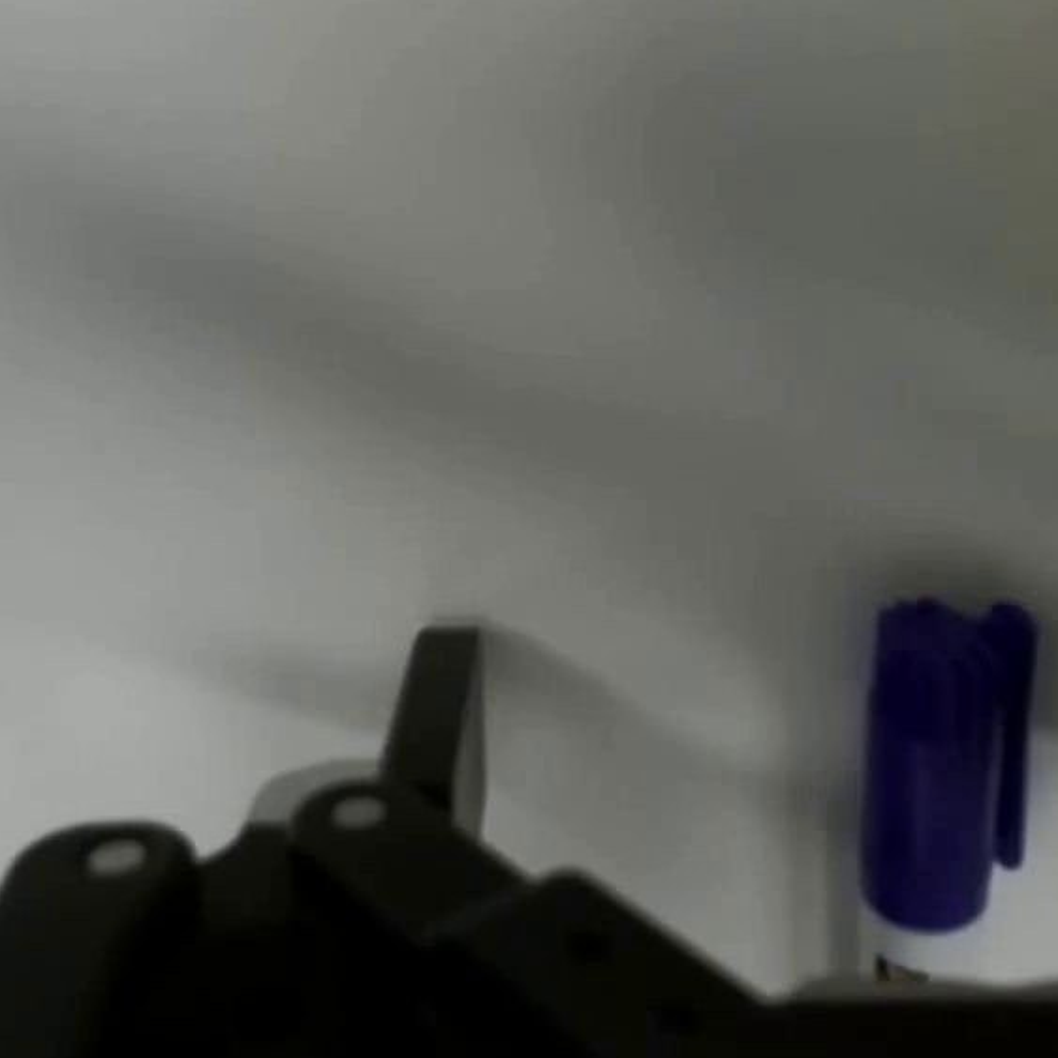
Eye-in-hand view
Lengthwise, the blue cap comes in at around 0.039m.
